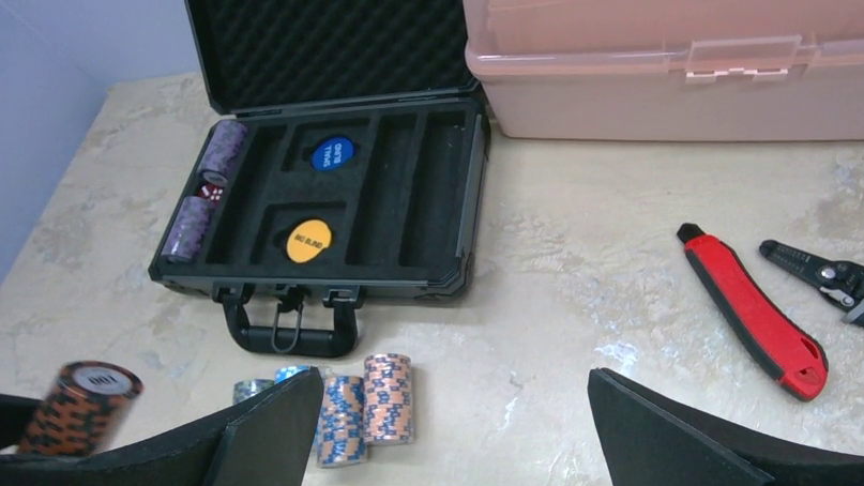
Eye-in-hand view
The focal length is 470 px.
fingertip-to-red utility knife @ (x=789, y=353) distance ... 11.8 inches
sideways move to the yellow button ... left by 5.7 inches
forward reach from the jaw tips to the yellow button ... 10.9 inches
